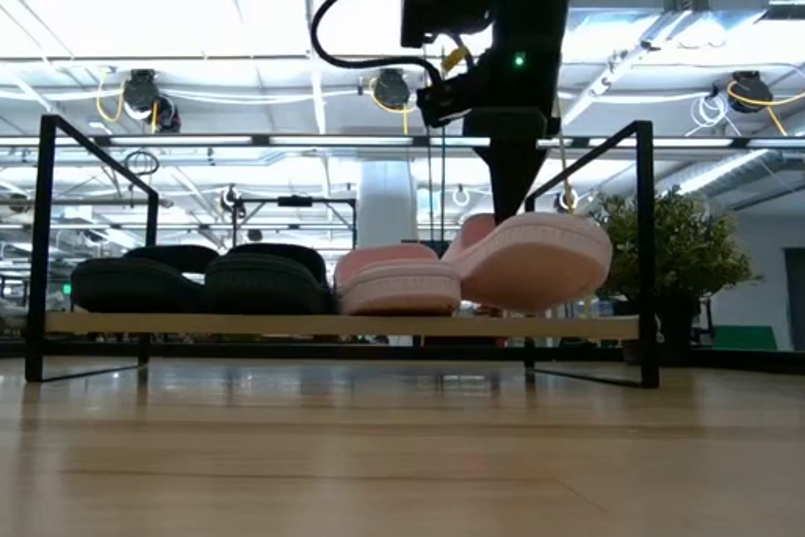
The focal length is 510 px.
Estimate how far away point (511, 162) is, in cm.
43.3
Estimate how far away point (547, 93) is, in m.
0.41
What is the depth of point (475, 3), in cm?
39.2
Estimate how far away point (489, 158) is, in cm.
43.1
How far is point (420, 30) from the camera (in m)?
0.42
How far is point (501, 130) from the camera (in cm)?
35.6
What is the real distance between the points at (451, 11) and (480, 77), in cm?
5.4
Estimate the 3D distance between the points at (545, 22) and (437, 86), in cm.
9.0
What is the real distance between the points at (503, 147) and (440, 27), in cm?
11.0
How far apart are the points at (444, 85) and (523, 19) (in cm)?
7.4
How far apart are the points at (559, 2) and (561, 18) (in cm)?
1.1
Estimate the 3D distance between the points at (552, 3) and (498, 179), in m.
0.14
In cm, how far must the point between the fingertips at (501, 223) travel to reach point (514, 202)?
2.4
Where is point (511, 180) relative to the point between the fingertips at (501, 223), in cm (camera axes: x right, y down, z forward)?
0.0, -3.3, -2.5
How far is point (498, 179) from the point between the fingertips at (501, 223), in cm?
4.2
